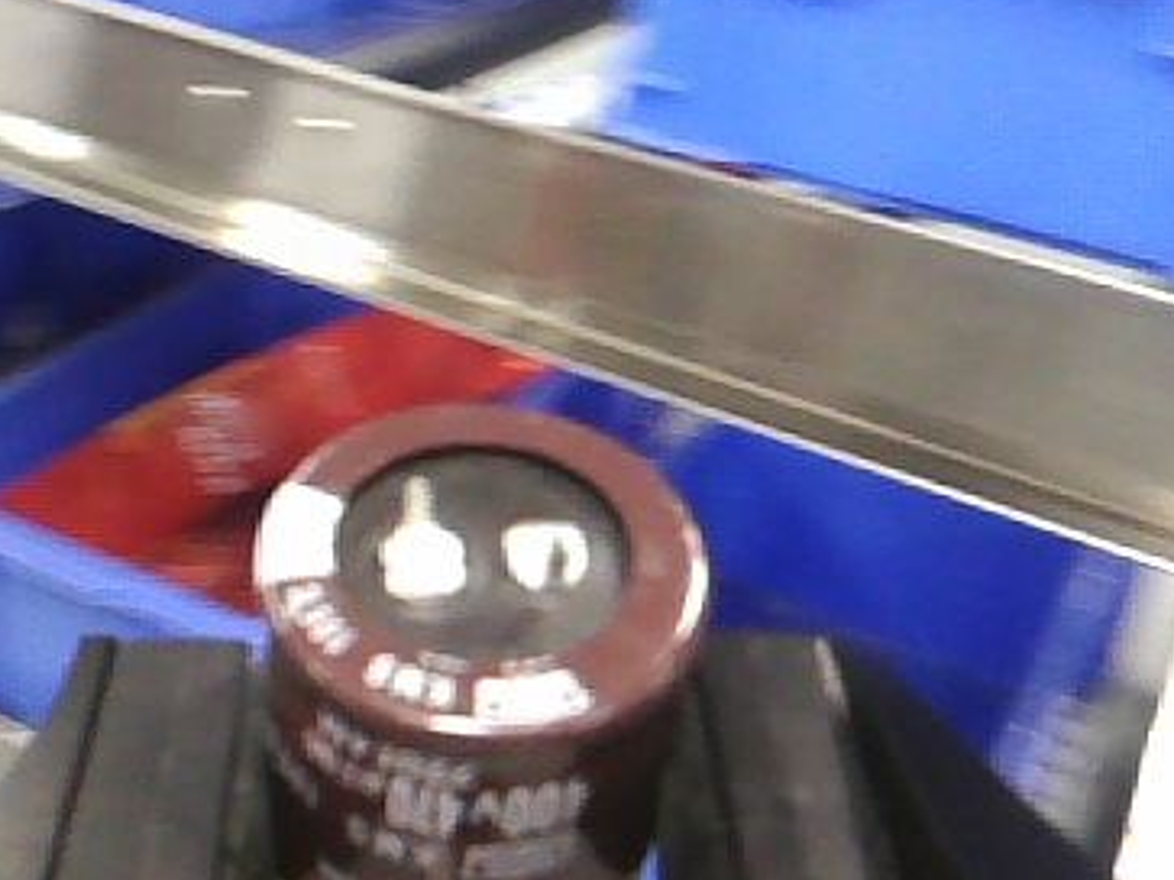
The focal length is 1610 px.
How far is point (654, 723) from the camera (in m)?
0.103
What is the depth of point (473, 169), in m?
0.670
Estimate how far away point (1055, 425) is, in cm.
57.7
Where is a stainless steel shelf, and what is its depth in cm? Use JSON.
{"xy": [499, 224], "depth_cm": 67.5}
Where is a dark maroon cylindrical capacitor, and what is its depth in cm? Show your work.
Pixel: (483, 710)
Edge pixels: (268, 747), (681, 718)
Size in pixels = √((681 − 268)² + (747 − 718)²) = 414 px
Actual size ≈ 2.7 cm
Depth = focal length × actual size / size in pixels = 1610 × 2.7 / 414 = 10.5 cm
